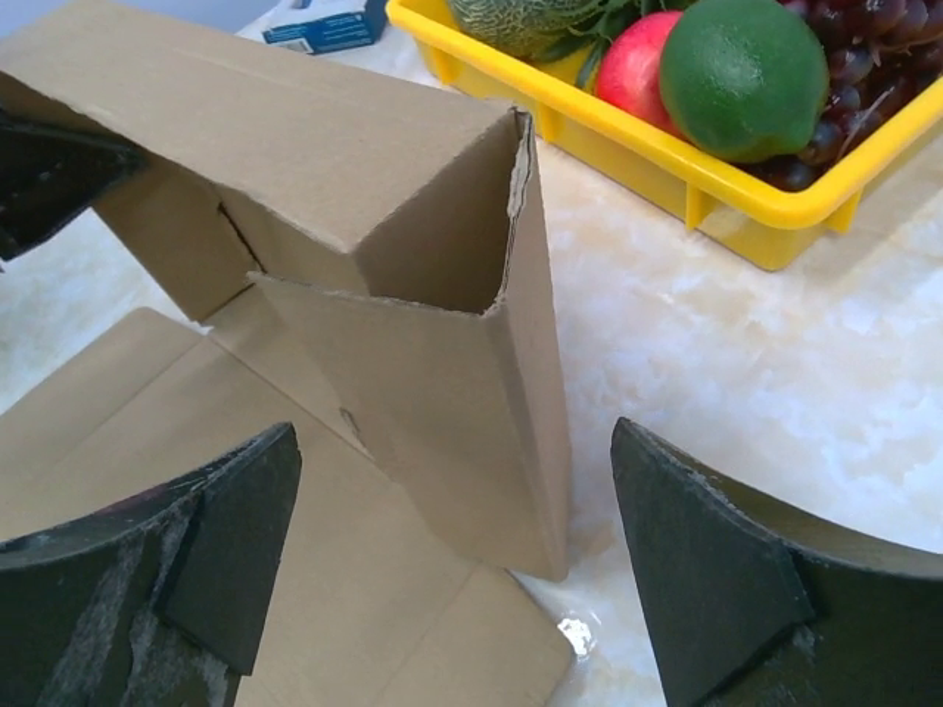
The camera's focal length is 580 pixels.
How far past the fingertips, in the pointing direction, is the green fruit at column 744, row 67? ~16.7 centimeters.
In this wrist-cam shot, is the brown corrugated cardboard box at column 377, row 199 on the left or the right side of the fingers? Left.
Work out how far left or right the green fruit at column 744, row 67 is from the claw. Right by 11.9 centimeters.
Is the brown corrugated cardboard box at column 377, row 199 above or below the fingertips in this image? Above.
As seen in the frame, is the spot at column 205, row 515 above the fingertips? No.
